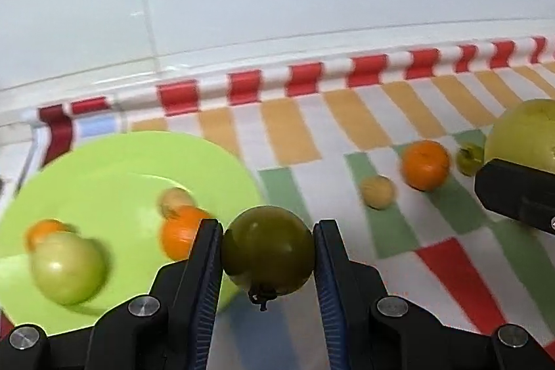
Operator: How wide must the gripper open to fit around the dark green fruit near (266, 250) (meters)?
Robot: 0.03
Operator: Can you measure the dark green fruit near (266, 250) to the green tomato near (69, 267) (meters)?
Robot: 0.18
